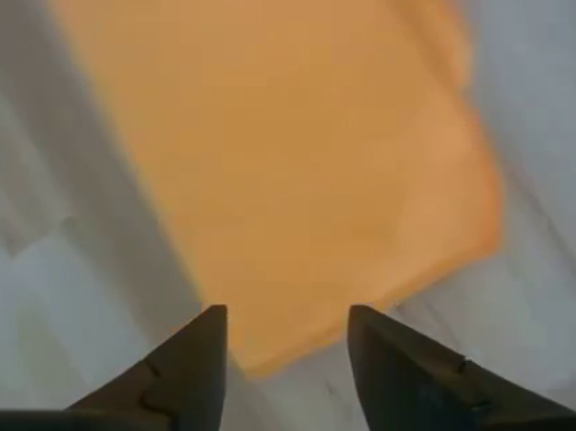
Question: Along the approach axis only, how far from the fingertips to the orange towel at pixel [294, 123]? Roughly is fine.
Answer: 11 cm

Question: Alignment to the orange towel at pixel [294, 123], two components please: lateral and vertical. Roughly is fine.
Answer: 1 cm right and 4 cm up

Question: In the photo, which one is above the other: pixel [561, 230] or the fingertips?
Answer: pixel [561, 230]

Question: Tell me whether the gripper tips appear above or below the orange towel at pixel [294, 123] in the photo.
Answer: below

